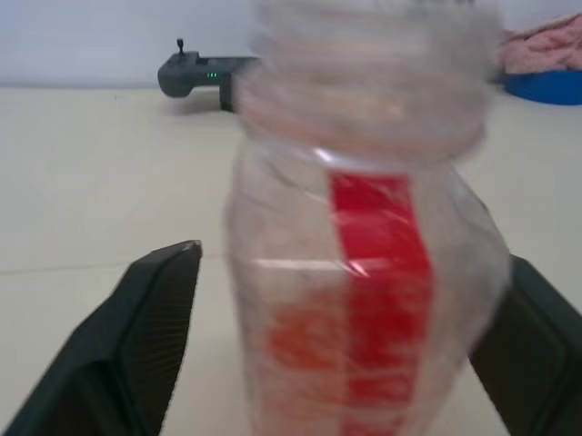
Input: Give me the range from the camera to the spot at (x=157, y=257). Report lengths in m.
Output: About 0.079 m.
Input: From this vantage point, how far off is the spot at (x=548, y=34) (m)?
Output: Estimated at 0.527 m.
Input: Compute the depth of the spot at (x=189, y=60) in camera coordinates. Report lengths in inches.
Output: The depth is 17.6 in.
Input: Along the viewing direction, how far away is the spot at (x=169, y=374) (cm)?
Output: About 7.4 cm.
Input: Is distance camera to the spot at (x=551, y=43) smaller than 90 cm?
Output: Yes.
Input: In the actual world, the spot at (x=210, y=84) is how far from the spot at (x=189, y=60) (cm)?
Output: Roughly 5.4 cm in a straight line.
